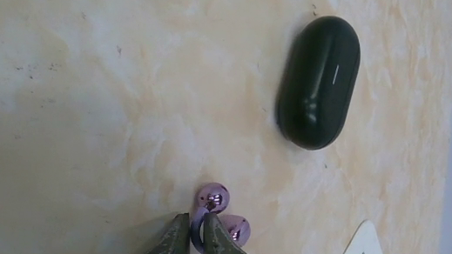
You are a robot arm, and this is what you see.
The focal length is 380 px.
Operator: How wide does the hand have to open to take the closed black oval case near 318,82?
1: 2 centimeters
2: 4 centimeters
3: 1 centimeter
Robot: 2
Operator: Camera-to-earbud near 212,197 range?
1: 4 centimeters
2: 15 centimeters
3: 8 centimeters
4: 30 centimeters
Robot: 2
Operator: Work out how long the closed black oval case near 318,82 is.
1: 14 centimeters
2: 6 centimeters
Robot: 2
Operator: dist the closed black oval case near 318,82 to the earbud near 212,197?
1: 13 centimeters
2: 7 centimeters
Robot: 2
